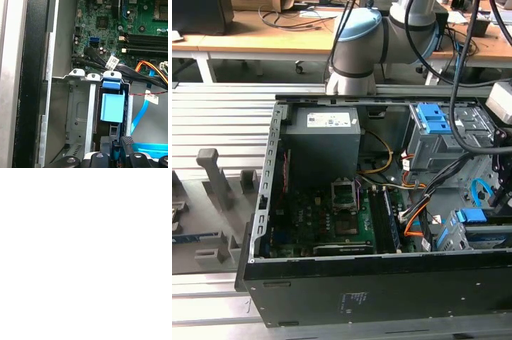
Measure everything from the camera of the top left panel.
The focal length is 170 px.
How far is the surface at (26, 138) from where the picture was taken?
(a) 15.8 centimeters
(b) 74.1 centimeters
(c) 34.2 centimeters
(a)
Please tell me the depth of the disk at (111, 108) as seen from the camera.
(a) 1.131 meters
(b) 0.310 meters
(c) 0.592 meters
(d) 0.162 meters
(d)
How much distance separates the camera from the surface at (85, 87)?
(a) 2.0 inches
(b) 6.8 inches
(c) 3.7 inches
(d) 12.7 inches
(d)
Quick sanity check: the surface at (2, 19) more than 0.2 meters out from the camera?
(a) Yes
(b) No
(a)
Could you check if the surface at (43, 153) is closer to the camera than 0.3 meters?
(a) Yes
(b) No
(a)
